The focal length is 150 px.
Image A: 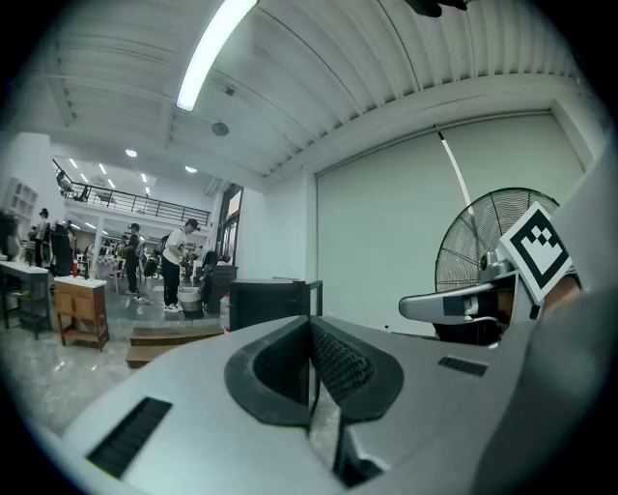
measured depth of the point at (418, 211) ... 1.31 m.
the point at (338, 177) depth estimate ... 2.10 m.
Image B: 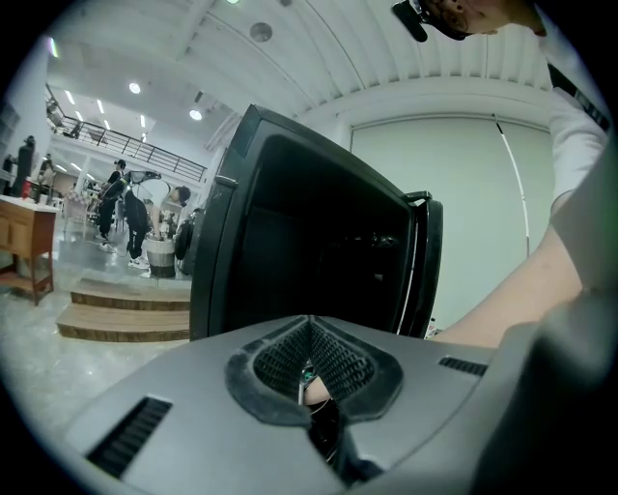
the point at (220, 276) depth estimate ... 0.13 m.
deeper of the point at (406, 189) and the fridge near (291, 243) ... The point at (406, 189).
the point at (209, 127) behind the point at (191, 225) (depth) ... 2.47 m.
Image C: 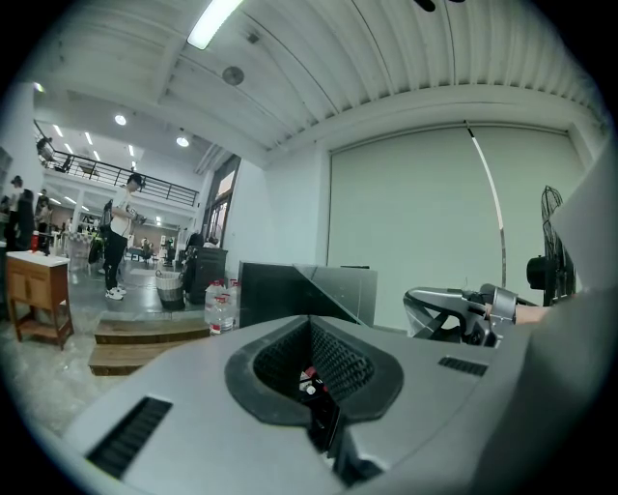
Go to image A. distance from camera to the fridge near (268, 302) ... 0.79 m.
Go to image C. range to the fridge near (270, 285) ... 0.39 m.
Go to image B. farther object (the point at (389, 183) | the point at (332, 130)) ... The point at (332, 130).
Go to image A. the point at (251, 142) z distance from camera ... 2.03 m.
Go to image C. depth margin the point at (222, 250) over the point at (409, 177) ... 0.97 m.
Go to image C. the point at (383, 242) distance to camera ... 1.44 m.
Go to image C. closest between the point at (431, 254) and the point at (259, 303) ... The point at (259, 303).
